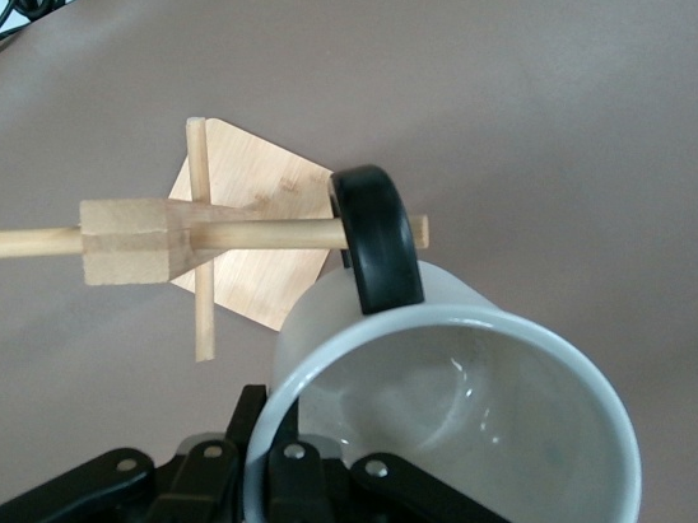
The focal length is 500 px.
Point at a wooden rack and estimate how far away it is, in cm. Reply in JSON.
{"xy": [191, 239], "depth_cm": 17.0}
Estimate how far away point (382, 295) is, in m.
0.120
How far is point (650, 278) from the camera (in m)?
0.483
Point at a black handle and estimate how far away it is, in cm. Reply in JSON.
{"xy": [378, 239], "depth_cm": 12.0}
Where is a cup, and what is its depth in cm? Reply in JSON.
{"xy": [447, 418], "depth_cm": 18.9}
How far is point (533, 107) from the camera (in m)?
0.475
